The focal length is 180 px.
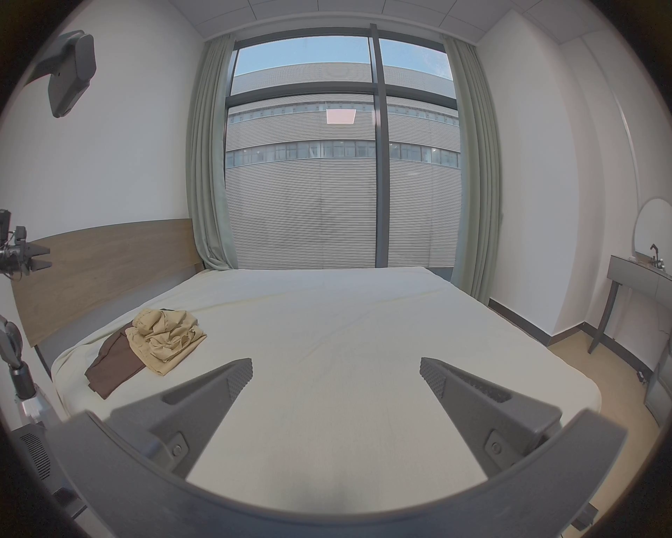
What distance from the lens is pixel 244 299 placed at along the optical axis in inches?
34.65

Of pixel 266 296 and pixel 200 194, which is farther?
pixel 200 194

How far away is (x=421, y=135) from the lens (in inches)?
49.37

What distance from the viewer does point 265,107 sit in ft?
4.013

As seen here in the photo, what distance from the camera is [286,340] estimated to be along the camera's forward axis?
0.583m

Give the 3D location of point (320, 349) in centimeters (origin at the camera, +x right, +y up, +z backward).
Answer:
(-4.6, -25.0, -54.0)

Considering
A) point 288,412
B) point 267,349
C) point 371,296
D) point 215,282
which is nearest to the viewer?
point 288,412

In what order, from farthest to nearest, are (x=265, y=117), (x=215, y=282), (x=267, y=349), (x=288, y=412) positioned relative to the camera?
1. (x=265, y=117)
2. (x=215, y=282)
3. (x=267, y=349)
4. (x=288, y=412)

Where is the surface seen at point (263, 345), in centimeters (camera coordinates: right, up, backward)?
(-23.4, -25.1, -54.8)

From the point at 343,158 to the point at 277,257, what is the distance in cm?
104.6

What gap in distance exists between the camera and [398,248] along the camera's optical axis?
1488 millimetres

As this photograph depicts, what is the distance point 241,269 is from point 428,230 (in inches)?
65.26

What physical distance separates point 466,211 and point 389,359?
143.0cm

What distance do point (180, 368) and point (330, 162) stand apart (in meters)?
1.623

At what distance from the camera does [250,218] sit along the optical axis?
4.888ft

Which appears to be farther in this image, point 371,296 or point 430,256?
point 430,256

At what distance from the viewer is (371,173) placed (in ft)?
4.703

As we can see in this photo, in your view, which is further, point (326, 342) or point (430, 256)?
point (430, 256)

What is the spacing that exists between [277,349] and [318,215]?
3.998 feet

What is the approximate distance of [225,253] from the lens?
1401mm

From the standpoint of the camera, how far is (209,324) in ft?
2.097

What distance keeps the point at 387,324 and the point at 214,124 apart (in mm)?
1897

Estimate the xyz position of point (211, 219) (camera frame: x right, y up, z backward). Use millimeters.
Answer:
(-1018, 413, -1291)
